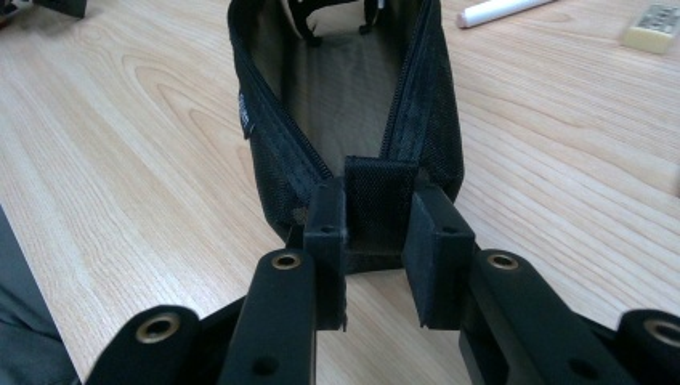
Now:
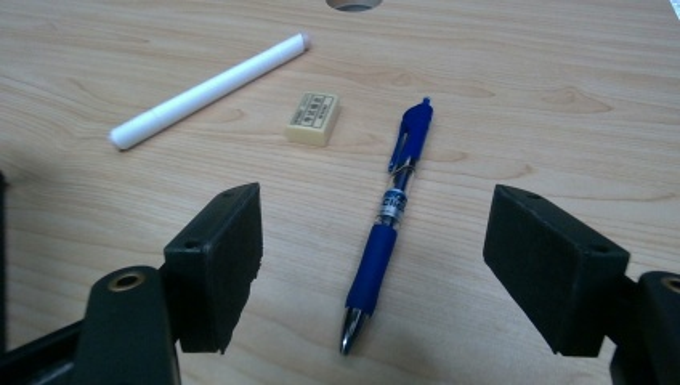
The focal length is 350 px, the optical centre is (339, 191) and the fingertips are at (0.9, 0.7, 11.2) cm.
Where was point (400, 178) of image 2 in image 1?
out of view
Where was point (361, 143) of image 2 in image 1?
out of view
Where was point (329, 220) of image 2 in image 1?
[666, 110]
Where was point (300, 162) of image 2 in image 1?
[633, 63]
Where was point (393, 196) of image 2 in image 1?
out of view
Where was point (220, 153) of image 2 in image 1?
[551, 43]
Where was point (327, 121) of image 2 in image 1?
[679, 28]
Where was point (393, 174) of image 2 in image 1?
out of view
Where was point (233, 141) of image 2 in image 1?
[562, 37]
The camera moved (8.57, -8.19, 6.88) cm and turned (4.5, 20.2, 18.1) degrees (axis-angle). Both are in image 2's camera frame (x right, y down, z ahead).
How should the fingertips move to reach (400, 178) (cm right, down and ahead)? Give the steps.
Same point in image 1: out of view, so can't triangulate
Depth by eye ~ 16.9 cm
Right of the camera = (x - centre x) * depth / focal length = (400 - 339) * 16.9 / 350 = 2.9 cm
Down from the camera = (y - centre y) * depth / focal length = (178 - 191) * 16.9 / 350 = -0.6 cm
Offset = (right, down, depth) - fingertips = (2.9, -0.6, 16.9) - (0.9, 0.7, 11.2) = (2.0, -1.3, 5.7) cm
If I closed now, would that point be between the fingertips? no
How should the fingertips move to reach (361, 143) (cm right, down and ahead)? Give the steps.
Same point in image 1: out of view, so can't triangulate
Depth by eye ~ 19.7 cm
Right of the camera = (x - centre x) * depth / focal length = (361 - 339) * 19.7 / 350 = 1.2 cm
Down from the camera = (y - centre y) * depth / focal length = (143 - 191) * 19.7 / 350 = -2.7 cm
Offset = (right, down, depth) - fingertips = (1.2, -2.7, 19.7) - (0.9, 0.7, 11.2) = (0.3, -3.4, 8.5) cm
If I closed now, would that point be between the fingertips? no
